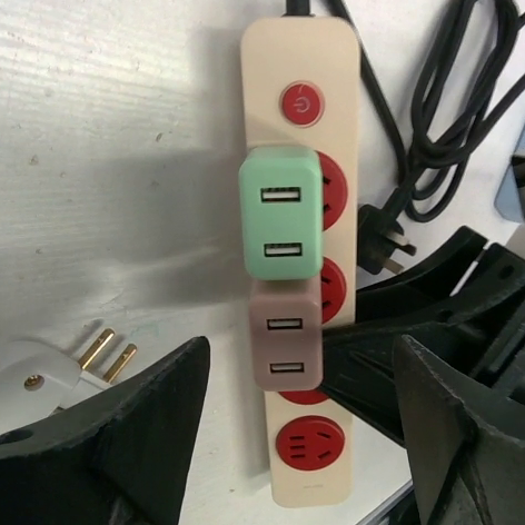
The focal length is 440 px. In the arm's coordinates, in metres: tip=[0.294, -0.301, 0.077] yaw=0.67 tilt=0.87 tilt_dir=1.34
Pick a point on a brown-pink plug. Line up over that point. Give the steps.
Brown-pink plug: pixel (287, 348)
Spot straight below the gripper: (285, 332)
Gap right in the picture ≈ 0.002 m
Gap up in the picture ≈ -0.008 m
Picture right, in the arm's axes = (cos(yaw), sin(yaw)) = (cos(0.67), sin(0.67)) = (0.784, 0.621)
Picture up, in the arm's axes = (-sin(yaw), cos(yaw)) = (-0.621, 0.784)
Move = gap right * picture right + gap up * picture up = 0.002 * (0.784, 0.621) + (-0.008) * (-0.621, 0.784) = (0.007, -0.005) m
Target = tip + move = (0.294, -0.301) + (0.007, -0.005) = (0.301, -0.306) m
Length of the move = sqrt(0.007^2 + (-0.005)^2) = 0.009 m
Lined up already (within 0.02 m)? 0.009 < 0.02, so yes
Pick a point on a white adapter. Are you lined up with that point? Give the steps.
White adapter: pixel (31, 384)
Spot straight below the gripper: (285, 332)
Gap right in the picture ≈ -0.071 m
Gap up in the picture ≈ -0.014 m
Picture right, in the arm's axes = (cos(yaw), sin(yaw)) = (cos(0.67), sin(0.67)) = (0.784, 0.621)
Picture up, in the arm's axes = (-sin(yaw), cos(yaw)) = (-0.621, 0.784)
Move = gap right * picture right + gap up * picture up = -0.071 * (0.784, 0.621) + (-0.014) * (-0.621, 0.784) = (-0.047, -0.055) m
Target = tip + move = (0.294, -0.301) + (-0.047, -0.055) = (0.247, -0.356) m
Length of the move = sqrt((-0.047)^2 + (-0.055)^2) = 0.072 m
Lined up (within 0.02 m)? 0.072 >= 0.02, so no
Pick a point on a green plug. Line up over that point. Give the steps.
Green plug: pixel (280, 228)
Spot straight below the gripper: (285, 332)
Gap right in the picture ≈ 0.001 m
Gap up in the picture ≈ 0.038 m
Picture right, in the arm's axes = (cos(yaw), sin(yaw)) = (cos(0.67), sin(0.67)) = (0.784, 0.621)
Picture up, in the arm's axes = (-sin(yaw), cos(yaw)) = (-0.621, 0.784)
Move = gap right * picture right + gap up * picture up = 0.001 * (0.784, 0.621) + 0.038 * (-0.621, 0.784) = (-0.023, 0.030) m
Target = tip + move = (0.294, -0.301) + (-0.023, 0.030) = (0.271, -0.271) m
Length of the move = sqrt((-0.023)^2 + 0.030^2) = 0.038 m
Lined up already (within 0.02 m)? 0.038 >= 0.02, so no
